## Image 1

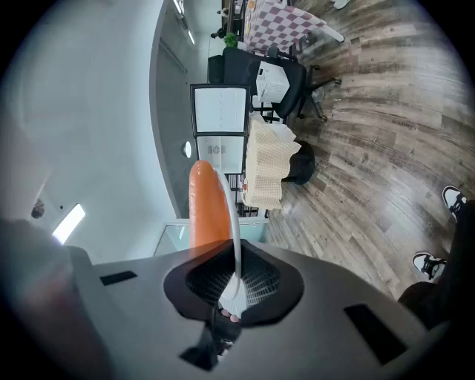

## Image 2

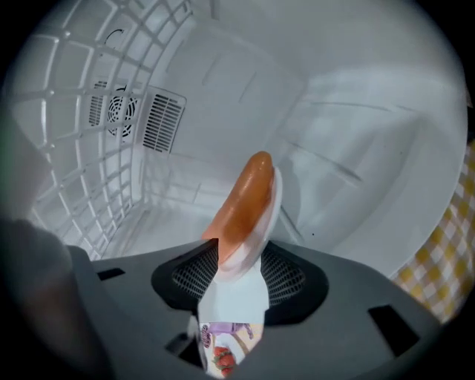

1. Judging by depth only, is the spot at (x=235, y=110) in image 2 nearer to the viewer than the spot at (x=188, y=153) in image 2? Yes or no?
Yes.
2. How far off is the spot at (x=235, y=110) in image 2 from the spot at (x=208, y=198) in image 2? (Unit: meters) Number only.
0.16
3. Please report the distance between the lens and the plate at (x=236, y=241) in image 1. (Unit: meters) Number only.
0.10
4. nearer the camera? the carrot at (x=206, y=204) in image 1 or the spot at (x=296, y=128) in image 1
carrot at (x=206, y=204) in image 1
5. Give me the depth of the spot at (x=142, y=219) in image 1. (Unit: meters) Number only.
2.06
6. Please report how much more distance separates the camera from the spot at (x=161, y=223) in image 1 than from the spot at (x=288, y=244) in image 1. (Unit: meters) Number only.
0.59
